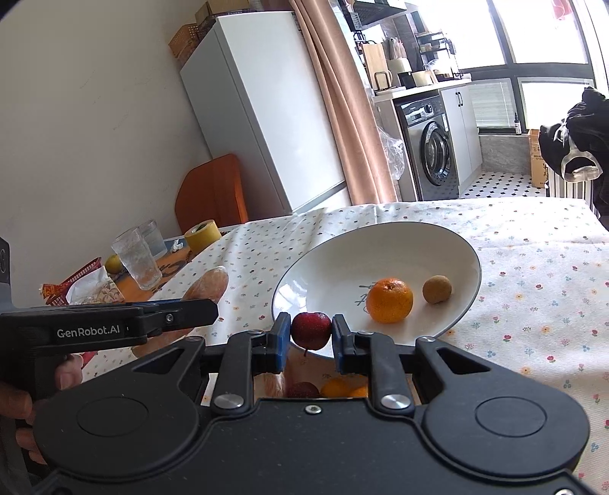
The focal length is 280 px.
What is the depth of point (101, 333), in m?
0.10
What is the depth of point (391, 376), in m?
0.07
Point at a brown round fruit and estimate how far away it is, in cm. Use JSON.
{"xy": [436, 289], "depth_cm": 23.8}
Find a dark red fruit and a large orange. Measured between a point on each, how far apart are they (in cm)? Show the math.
Dark red fruit: at (303, 389), depth ≈ 19.6 cm
Large orange: at (390, 299), depth ≈ 23.4 cm
Offset across the image ≈ 9.6 cm
Depth offset = 23.4 − 19.6 = 3.8 cm
Straight-line distance = √(offset across the image² + depth offset²) = √(9.6² + 3.8²) = 10.3 cm
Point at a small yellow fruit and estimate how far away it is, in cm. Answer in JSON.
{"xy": [335, 389], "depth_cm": 19.1}
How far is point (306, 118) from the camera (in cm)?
108.3
